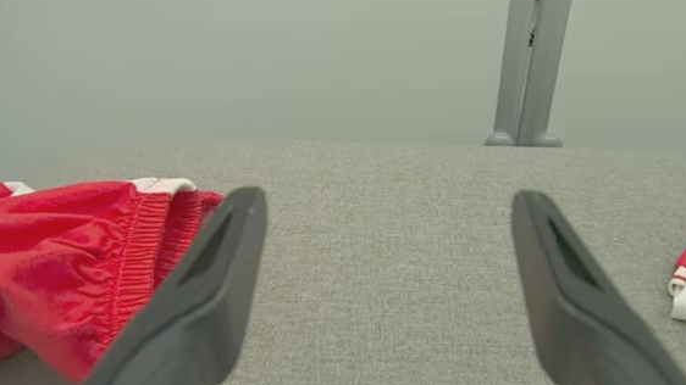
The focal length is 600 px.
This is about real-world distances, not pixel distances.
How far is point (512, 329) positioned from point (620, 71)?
579mm

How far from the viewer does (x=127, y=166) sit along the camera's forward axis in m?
0.450

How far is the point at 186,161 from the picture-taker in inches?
17.61

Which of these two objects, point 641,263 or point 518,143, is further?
point 518,143

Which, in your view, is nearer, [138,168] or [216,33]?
[138,168]

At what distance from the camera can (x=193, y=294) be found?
8.1 cm

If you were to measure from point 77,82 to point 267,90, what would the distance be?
0.791ft

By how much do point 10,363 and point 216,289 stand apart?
238 millimetres

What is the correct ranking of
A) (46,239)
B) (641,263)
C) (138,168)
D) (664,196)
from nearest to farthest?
(46,239), (641,263), (664,196), (138,168)

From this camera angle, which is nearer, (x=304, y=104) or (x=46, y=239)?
(x=46, y=239)

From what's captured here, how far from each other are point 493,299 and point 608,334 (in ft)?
0.759

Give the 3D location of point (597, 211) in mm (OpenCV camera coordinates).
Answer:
(162, 12, 370)

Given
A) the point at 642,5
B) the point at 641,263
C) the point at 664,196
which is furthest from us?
the point at 642,5

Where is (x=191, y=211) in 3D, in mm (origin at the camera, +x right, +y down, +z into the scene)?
(-74, 9, 295)

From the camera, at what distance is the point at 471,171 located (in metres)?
0.426

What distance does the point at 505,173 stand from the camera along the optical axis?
0.422 metres

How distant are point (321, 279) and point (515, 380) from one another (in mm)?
110

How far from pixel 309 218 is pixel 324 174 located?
0.060 m

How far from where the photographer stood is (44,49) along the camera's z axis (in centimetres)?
74.4

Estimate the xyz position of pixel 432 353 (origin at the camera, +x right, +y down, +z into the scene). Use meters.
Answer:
(0.041, 0.073, 0.269)

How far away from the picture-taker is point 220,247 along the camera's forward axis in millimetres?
90

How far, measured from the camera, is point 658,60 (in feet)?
2.394

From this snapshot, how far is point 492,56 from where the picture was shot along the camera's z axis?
0.737 m
